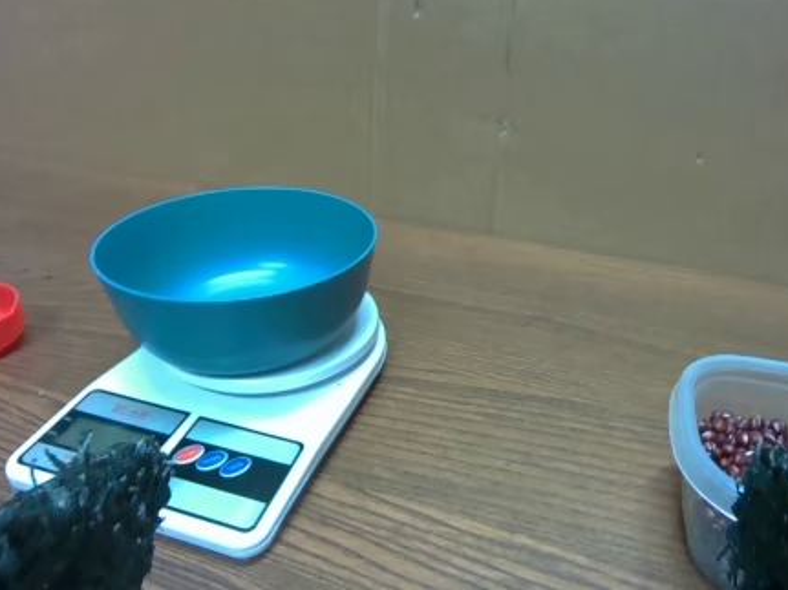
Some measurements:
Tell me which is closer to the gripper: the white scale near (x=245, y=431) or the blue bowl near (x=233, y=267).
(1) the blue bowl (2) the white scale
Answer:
2
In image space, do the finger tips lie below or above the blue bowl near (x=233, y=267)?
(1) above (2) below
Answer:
2
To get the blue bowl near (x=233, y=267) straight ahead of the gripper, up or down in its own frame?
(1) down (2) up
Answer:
1
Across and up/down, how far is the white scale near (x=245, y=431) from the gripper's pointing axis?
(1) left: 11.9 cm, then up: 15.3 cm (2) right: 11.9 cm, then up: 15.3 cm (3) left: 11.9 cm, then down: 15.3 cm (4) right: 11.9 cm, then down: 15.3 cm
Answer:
3
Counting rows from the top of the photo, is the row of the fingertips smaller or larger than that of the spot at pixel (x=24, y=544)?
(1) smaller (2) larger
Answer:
1
